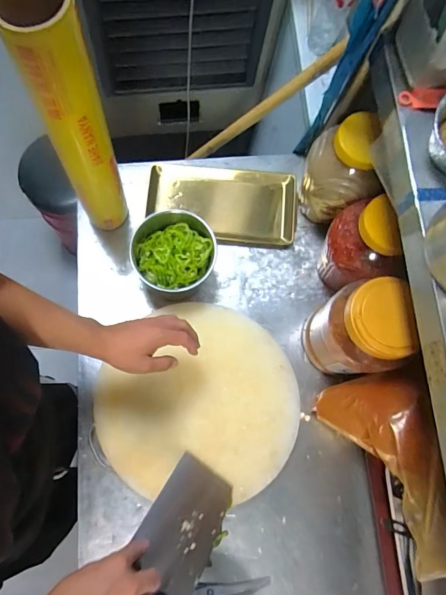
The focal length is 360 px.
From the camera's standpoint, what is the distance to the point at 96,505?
58.6 cm

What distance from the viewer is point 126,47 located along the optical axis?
3.912 ft

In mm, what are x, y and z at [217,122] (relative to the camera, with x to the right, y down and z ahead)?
(-38, -668, 1523)

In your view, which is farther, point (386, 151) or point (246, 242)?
point (246, 242)

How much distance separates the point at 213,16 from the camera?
3.981 ft

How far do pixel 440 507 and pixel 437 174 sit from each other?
1.448 feet

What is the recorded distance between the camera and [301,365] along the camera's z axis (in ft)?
2.407

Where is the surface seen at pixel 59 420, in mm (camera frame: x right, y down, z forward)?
(-286, 215, 579)

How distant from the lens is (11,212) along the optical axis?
5.218 feet

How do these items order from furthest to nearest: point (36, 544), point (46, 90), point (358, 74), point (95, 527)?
point (358, 74), point (95, 527), point (36, 544), point (46, 90)

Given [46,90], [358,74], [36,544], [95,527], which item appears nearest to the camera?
[46,90]

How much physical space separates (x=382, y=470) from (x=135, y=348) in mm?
496

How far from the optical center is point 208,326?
2.284 ft

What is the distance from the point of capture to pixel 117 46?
1178mm

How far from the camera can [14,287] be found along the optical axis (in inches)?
15.72

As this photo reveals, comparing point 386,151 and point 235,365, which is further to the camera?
point 235,365

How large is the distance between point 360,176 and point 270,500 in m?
0.598

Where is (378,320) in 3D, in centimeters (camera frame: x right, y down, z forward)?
(22.5, 4.0, 58.6)

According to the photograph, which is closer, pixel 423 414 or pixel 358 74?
pixel 423 414

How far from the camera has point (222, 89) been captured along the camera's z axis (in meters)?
1.428

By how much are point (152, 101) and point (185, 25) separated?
0.844 ft

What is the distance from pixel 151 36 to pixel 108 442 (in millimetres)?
1208

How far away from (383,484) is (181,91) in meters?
1.354
